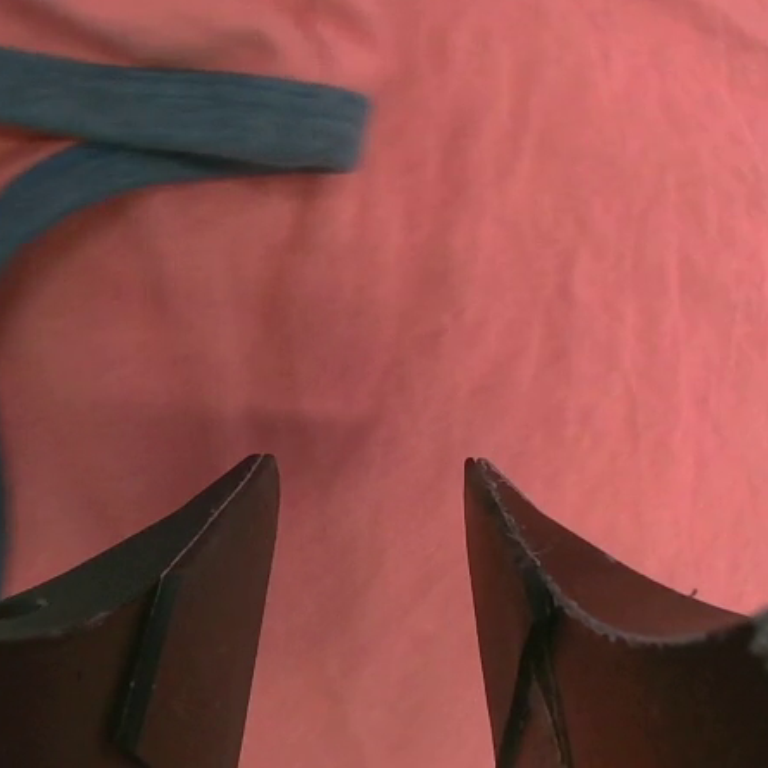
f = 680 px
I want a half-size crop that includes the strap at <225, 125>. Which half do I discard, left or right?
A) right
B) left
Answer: A)
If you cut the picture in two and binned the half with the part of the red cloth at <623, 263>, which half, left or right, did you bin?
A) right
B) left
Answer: A)
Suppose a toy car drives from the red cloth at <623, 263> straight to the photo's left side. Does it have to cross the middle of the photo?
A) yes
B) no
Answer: A)
